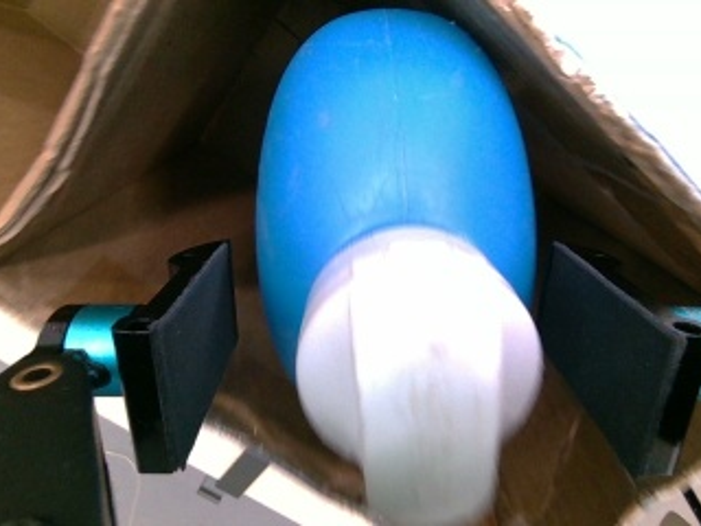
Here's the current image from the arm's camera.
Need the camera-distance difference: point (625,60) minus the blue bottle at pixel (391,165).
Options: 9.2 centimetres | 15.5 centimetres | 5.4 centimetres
15.5 centimetres
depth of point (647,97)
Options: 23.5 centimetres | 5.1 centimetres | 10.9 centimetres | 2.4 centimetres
23.5 centimetres
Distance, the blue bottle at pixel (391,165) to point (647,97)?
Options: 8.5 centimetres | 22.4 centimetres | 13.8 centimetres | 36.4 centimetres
22.4 centimetres
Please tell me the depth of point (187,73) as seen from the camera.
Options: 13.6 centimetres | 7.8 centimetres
13.6 centimetres
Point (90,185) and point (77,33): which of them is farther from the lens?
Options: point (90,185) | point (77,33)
point (77,33)
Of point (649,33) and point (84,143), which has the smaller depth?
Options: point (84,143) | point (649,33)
point (84,143)
